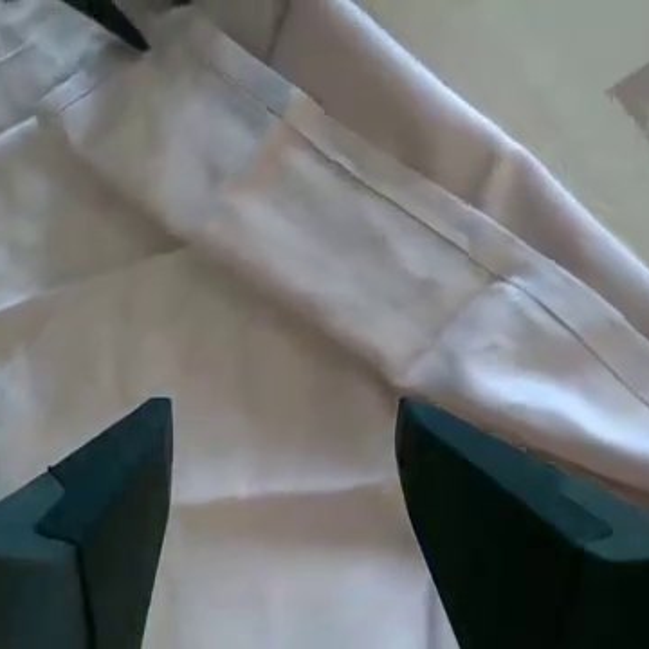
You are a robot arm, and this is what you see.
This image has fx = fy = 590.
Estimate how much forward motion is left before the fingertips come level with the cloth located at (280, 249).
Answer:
153 millimetres
